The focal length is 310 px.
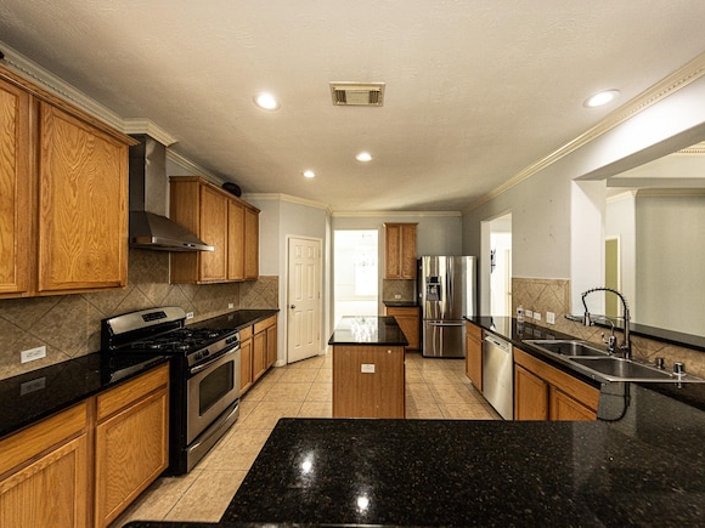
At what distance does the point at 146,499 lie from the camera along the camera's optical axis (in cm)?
206

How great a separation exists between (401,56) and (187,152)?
2.47m

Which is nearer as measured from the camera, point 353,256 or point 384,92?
point 384,92

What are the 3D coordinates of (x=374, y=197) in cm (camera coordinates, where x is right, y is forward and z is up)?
(37, 488, 107)

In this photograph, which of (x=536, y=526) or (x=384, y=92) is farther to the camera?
(x=384, y=92)

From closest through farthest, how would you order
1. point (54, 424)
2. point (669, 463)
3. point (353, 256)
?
point (669, 463) → point (54, 424) → point (353, 256)

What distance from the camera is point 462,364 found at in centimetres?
486

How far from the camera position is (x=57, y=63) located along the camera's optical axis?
182cm

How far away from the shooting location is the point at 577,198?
2.67m

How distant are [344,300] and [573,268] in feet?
27.0

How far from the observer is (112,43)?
162 cm

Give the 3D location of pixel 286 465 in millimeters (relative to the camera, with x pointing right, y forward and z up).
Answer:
(-181, 856, -559)

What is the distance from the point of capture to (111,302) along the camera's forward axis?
2.43m

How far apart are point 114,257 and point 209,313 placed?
1967 millimetres

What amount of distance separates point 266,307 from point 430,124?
3495 mm

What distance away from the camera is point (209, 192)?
334 centimetres

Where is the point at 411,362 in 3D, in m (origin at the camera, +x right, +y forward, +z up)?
(0.98, 5.01, -1.62)

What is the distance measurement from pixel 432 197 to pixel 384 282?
198 centimetres

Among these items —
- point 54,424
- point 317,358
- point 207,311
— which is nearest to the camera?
point 54,424

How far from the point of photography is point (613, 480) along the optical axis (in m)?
0.76

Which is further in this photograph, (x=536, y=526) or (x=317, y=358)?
(x=317, y=358)

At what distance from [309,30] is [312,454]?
5.87ft

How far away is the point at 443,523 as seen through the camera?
62 cm
